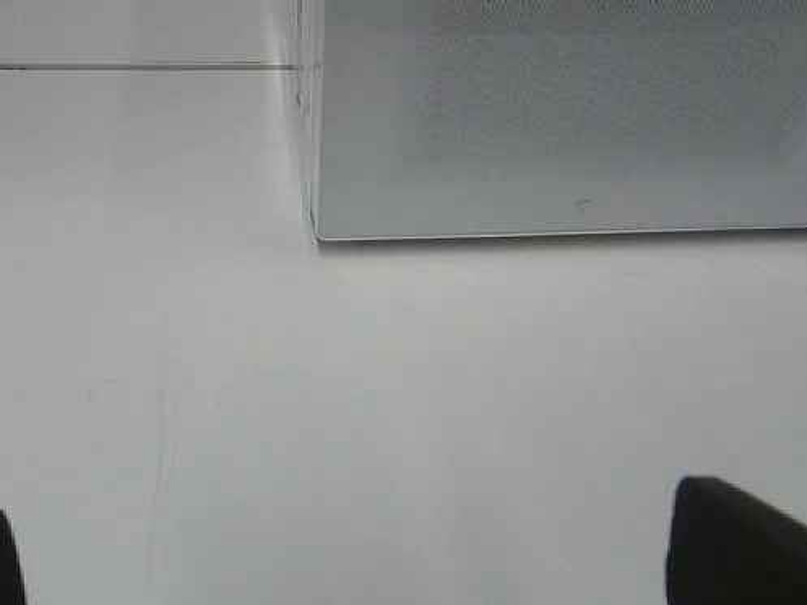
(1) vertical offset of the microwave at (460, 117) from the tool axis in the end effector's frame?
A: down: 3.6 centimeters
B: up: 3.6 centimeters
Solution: B
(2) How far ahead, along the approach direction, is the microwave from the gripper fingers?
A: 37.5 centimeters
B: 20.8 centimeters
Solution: A
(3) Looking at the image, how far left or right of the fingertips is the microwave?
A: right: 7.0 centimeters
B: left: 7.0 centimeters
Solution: A
